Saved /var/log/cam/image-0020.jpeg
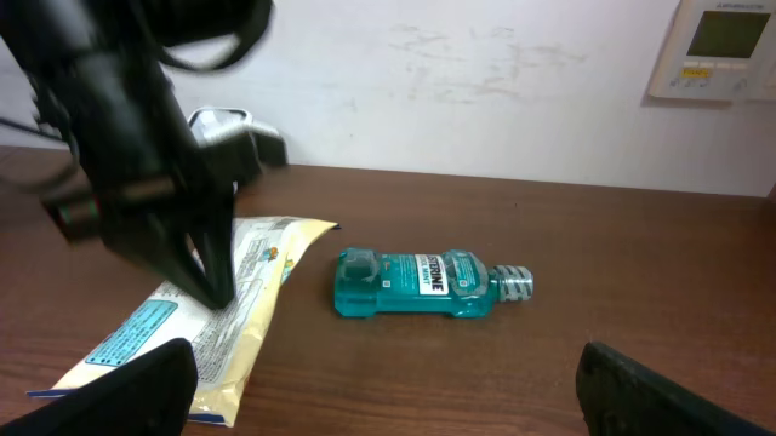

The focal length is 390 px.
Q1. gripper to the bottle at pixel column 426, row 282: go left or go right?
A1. right

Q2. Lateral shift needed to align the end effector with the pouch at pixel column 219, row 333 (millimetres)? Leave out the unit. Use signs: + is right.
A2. -115

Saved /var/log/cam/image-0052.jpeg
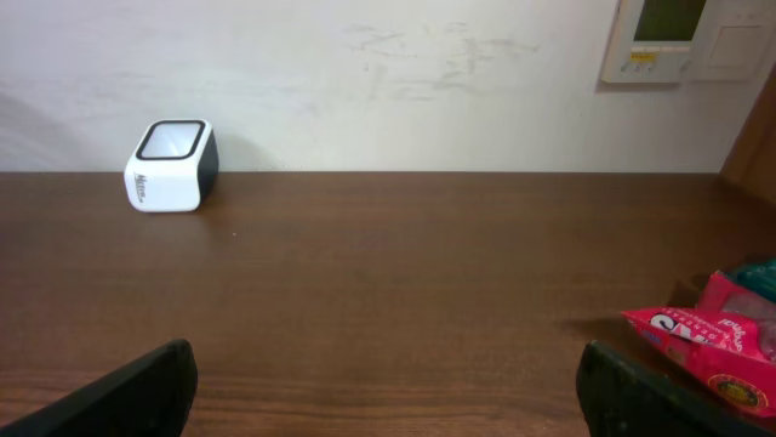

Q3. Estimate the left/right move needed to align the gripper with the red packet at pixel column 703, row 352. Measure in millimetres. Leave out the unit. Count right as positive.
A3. +219

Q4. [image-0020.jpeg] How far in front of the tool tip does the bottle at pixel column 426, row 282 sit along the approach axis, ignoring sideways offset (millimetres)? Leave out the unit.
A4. 209

